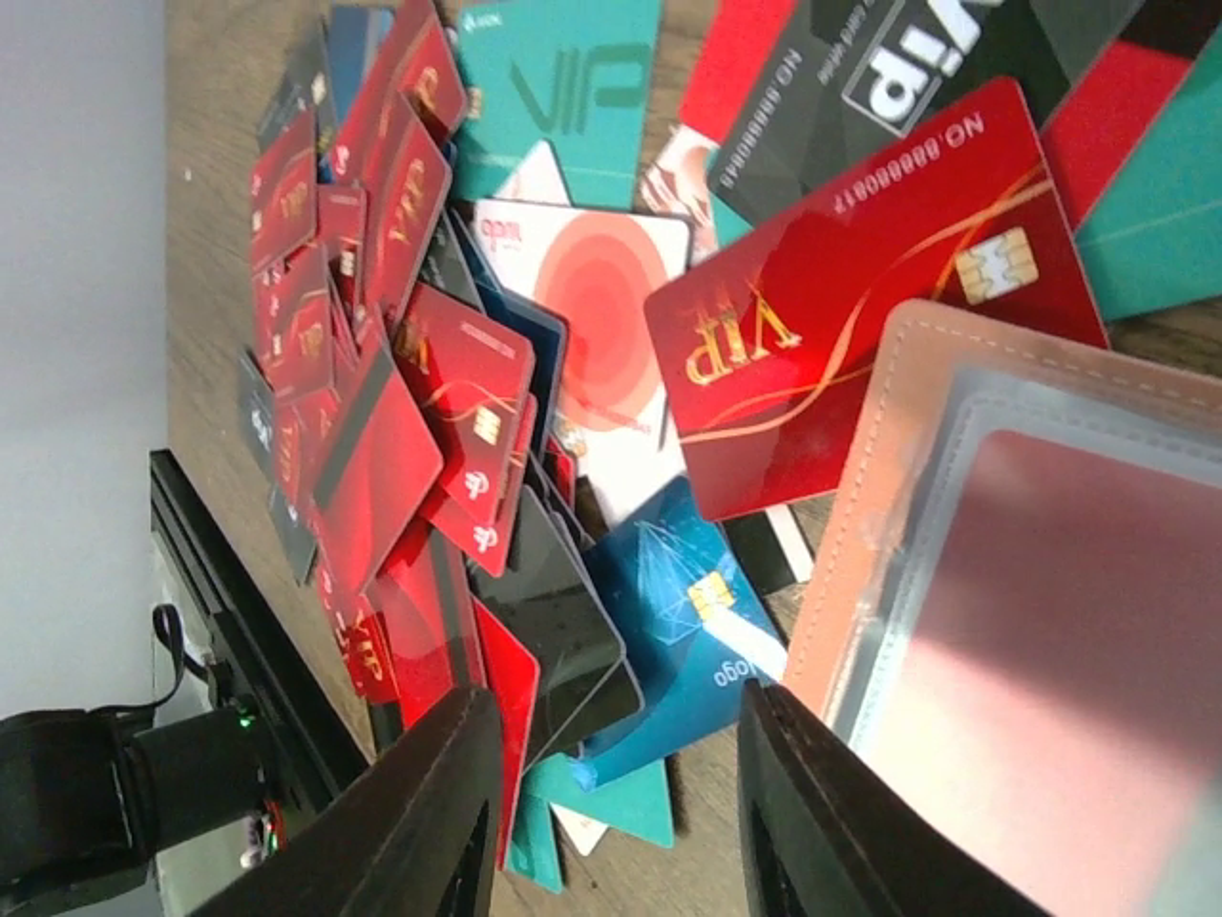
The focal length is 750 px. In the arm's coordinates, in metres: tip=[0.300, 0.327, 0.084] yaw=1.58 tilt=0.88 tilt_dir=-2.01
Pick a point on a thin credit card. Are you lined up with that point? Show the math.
Thin credit card: at (854, 75)
Where the gripper would land, going straight down: (861, 626)
Gap right in the picture ≈ -0.005 m
Gap up in the picture ≈ 0.098 m
Picture right, in the arm's axes = (cos(yaw), sin(yaw)) = (cos(1.58), sin(1.58)) = (-0.009, 1.000)
Picture up, in the arm's axes = (-sin(yaw), cos(yaw)) = (-1.000, -0.009)
Move = gap right × picture right + gap up × picture up = -0.005 × (-0.009, 1.000) + 0.098 × (-1.000, -0.009) = (-0.098, -0.006) m
Target = tip + move = (0.300, 0.327) + (-0.098, -0.006) = (0.202, 0.321) m
Distance to move = √((-0.098)² + (-0.006)²) = 0.098 m
Lined up (within 0.02 m)? 0.098 ≥ 0.02, so no
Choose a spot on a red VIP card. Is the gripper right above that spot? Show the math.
Red VIP card: at (948, 218)
Where the gripper would land, going straight down: (861, 626)
Gap right in the picture ≈ 0.013 m
Gap up in the picture ≈ 0.071 m
Picture right, in the arm's axes = (cos(yaw), sin(yaw)) = (cos(1.58), sin(1.58)) = (-0.009, 1.000)
Picture up, in the arm's axes = (-sin(yaw), cos(yaw)) = (-1.000, -0.009)
Move = gap right × picture right + gap up × picture up = 0.013 × (-0.009, 1.000) + 0.071 × (-1.000, -0.009) = (-0.071, 0.012) m
Target = tip + move = (0.300, 0.327) + (-0.071, 0.012) = (0.229, 0.339) m
Distance to move = √((-0.071)² + 0.012²) = 0.072 m
Lined up (within 0.02 m)? 0.072 ≥ 0.02, so no
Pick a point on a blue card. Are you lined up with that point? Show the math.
Blue card: at (690, 616)
Where the gripper would land, going straight down: (861, 626)
Gap right in the picture ≈ -0.045 m
Gap up in the picture ≈ -0.010 m
Picture right, in the arm's axes = (cos(yaw), sin(yaw)) = (cos(1.58), sin(1.58)) = (-0.009, 1.000)
Picture up, in the arm's axes = (-sin(yaw), cos(yaw)) = (-1.000, -0.009)
Move = gap right × picture right + gap up × picture up = -0.045 × (-0.009, 1.000) + (-0.010) × (-1.000, -0.009) = (0.010, -0.045) m
Target = tip + move = (0.300, 0.327) + (0.010, -0.045) = (0.310, 0.282) m
Distance to move = √(0.010² + (-0.045)²) = 0.046 m
Lined up (within 0.02 m)? 0.046 ≥ 0.02, so no
